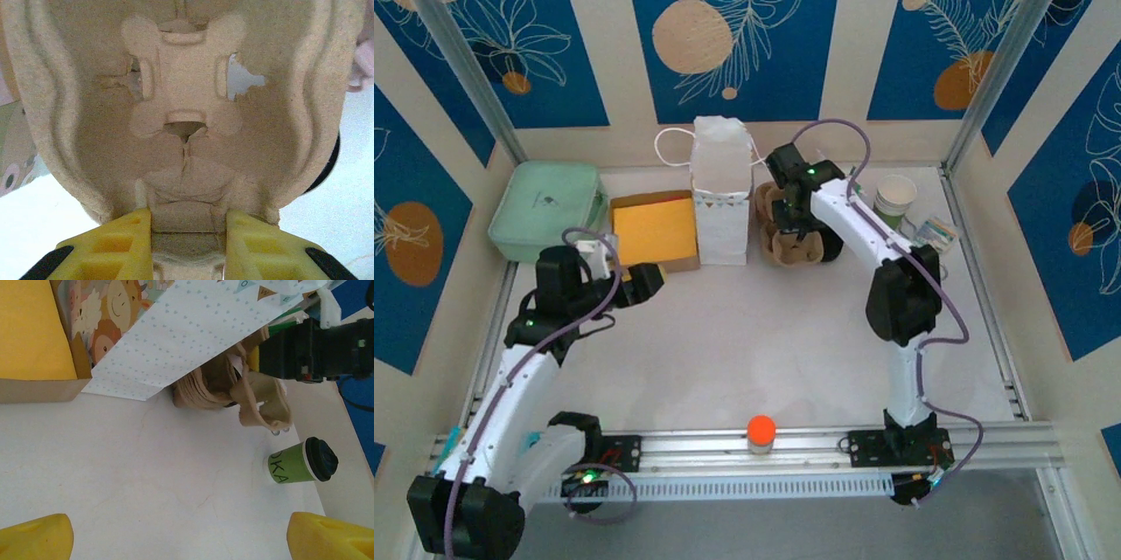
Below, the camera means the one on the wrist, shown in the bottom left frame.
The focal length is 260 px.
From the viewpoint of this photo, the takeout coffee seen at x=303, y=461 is 19 inches away.
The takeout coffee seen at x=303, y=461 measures 3 inches across.
